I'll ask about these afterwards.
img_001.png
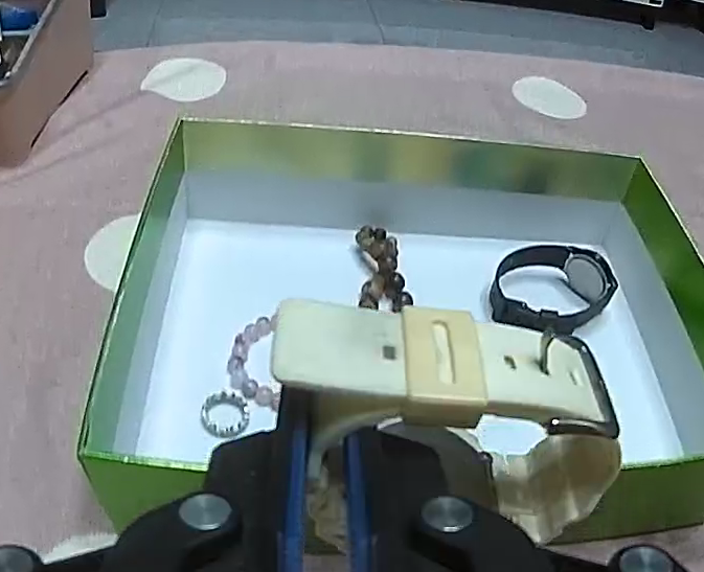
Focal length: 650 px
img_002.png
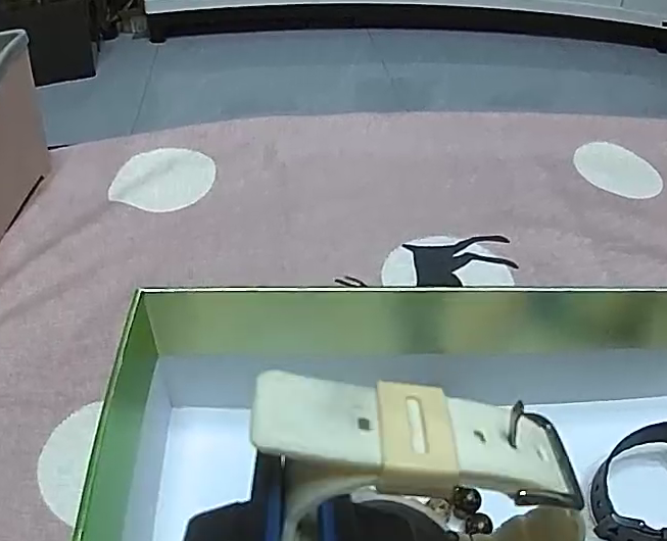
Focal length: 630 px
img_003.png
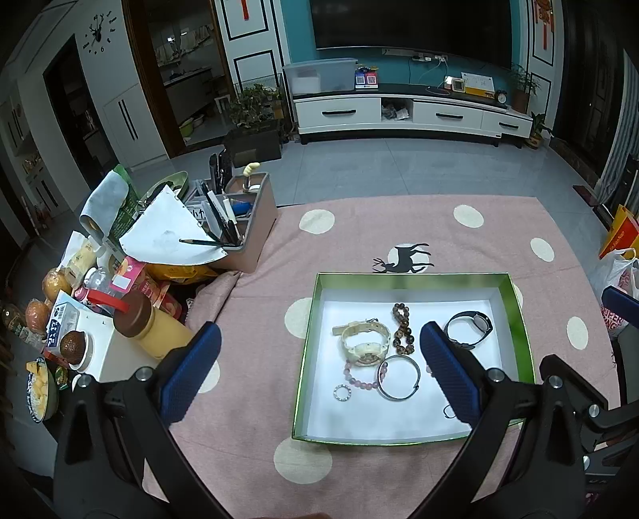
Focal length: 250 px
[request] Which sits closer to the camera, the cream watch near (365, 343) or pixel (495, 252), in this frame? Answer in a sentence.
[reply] Between pixel (495, 252) and the cream watch near (365, 343), the nearer to the camera turns out to be the cream watch near (365, 343).
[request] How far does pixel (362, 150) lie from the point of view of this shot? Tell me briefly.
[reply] The range from the camera to pixel (362, 150) is 62.2 in.
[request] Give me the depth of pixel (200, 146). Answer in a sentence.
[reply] Seen from the camera, pixel (200, 146) lies at a depth of 84.3 in.
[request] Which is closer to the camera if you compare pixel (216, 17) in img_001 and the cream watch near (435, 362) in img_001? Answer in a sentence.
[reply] Checking pixel (216, 17) in img_001 against the cream watch near (435, 362) in img_001, the one with less depth is the cream watch near (435, 362) in img_001.
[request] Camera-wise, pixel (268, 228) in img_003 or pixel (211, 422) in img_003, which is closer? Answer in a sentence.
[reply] Between pixel (211, 422) in img_003 and pixel (268, 228) in img_003, the nearer to the camera turns out to be pixel (211, 422) in img_003.
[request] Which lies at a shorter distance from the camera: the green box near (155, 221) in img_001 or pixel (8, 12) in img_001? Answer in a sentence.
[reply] Looking at the green box near (155, 221) in img_001 and pixel (8, 12) in img_001, what sits nearer the lens is the green box near (155, 221) in img_001.
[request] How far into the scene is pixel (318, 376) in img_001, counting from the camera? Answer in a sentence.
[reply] The photo places pixel (318, 376) in img_001 at a depth of 3.9 in.
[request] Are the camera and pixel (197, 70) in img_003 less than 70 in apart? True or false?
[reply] false
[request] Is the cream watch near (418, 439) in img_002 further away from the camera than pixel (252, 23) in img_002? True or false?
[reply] false
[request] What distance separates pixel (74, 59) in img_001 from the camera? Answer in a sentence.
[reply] The photo places pixel (74, 59) in img_001 at a depth of 18.4 in.
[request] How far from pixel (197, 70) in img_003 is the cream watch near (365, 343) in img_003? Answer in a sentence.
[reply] The Euclidean distance from the cream watch near (365, 343) in img_003 to pixel (197, 70) in img_003 measures 153.0 in.
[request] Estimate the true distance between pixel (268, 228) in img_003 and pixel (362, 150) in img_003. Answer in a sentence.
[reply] Pixel (362, 150) in img_003 lies at a distance from pixel (268, 228) in img_003 of about 52.9 in.
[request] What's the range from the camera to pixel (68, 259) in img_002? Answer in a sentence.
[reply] The range from the camera to pixel (68, 259) in img_002 is 13.2 in.
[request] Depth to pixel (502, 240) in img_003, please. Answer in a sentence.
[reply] Pixel (502, 240) in img_003 lies at roughly 15.6 in from the camera.
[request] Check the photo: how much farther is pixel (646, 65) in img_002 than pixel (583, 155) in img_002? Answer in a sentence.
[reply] Measured from the camera, pixel (646, 65) in img_002 sits behind pixel (583, 155) in img_002 by 51.5 in.
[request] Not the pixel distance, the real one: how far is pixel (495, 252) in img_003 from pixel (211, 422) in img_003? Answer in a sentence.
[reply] A string stretched from pixel (495, 252) in img_003 to pixel (211, 422) in img_003 would measure 21.8 in.
